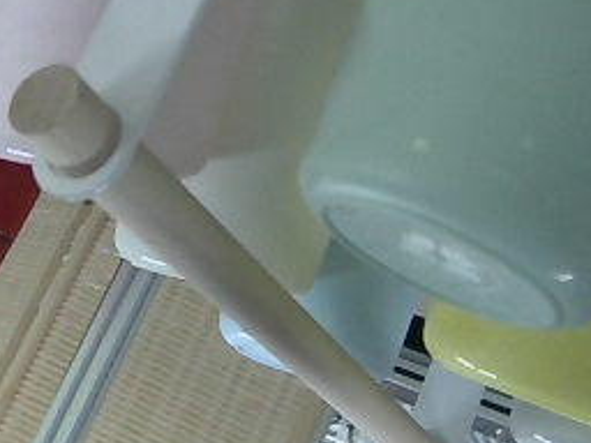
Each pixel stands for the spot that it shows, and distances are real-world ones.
Determine the distance from the spot at [227, 301] to the spot at [453, 317]. roughly 6cm
How far does the camera sit from the spot at [393, 183]? Depth: 17cm.
From the camera's point of view, which is nearer: the spot at [51, 257] or the spot at [287, 178]? The spot at [287, 178] sits closer.
For my depth test, please say which of the spot at [206, 354] and the spot at [453, 317] is the farther object. The spot at [206, 354], by depth.
What's the distance between the spot at [536, 384] and the spot at [393, 183]? It's about 9cm.
Where along the depth axis is the spot at [227, 301], counting from the camera? Roughly 23cm.
Is the spot at [536, 384] at less than 60cm from the camera? yes
